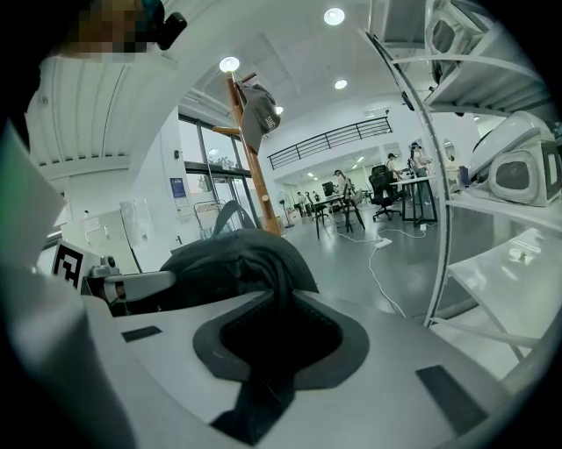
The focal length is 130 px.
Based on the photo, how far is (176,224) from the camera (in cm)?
222.3

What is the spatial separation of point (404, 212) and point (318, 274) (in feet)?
6.584

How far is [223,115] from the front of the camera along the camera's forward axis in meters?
3.597

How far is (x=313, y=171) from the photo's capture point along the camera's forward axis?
5548mm

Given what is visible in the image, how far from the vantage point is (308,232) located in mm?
3514

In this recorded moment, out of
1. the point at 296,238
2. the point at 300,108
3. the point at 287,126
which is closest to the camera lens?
the point at 296,238

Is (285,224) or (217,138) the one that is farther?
(285,224)

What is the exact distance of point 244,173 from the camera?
4885mm

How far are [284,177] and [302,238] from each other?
381.3 cm

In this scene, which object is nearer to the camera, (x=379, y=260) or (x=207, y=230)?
(x=379, y=260)

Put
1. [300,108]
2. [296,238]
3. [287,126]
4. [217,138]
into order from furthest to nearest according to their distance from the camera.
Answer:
[287,126] → [300,108] → [217,138] → [296,238]

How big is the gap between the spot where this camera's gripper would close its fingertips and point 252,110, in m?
0.422

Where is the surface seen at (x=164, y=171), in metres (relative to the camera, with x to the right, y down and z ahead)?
(-2.425, -1.120, 2.081)

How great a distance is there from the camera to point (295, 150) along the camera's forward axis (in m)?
5.465

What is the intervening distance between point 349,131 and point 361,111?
1.020 metres

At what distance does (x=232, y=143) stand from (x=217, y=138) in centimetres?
77.2

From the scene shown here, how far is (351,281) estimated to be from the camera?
1170mm

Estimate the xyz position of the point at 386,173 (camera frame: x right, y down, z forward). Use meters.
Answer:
(1.983, -1.012, 2.072)

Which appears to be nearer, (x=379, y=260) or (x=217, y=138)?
(x=379, y=260)

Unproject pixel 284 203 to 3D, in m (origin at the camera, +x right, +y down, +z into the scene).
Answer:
(0.040, -0.936, 5.365)

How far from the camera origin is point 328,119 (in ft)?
14.838

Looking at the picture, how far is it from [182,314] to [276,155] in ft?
22.081

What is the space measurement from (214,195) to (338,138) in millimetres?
5101

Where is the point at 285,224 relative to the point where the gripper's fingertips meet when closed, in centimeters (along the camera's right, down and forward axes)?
(12.2, -9.5, 541.8)

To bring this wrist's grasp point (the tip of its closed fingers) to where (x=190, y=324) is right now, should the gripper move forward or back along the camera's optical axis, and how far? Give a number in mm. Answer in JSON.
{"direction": "back", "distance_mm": 55}

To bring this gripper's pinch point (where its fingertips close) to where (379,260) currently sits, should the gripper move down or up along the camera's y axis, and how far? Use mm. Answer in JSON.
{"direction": "down", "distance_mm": 334}

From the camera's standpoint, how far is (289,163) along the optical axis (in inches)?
224.44
